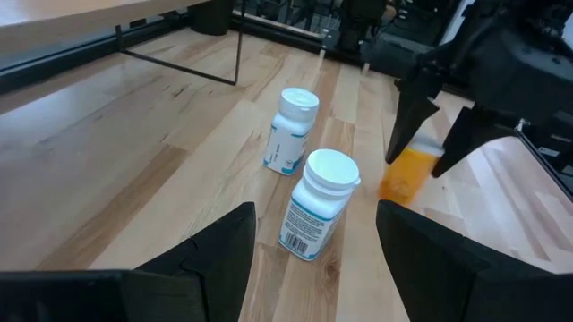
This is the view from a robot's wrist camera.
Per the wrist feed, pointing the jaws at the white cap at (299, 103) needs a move up.
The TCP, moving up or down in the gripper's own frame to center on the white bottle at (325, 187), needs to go 3 cm down.
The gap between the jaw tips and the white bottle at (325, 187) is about 9 cm.
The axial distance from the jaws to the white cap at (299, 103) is 18 cm.
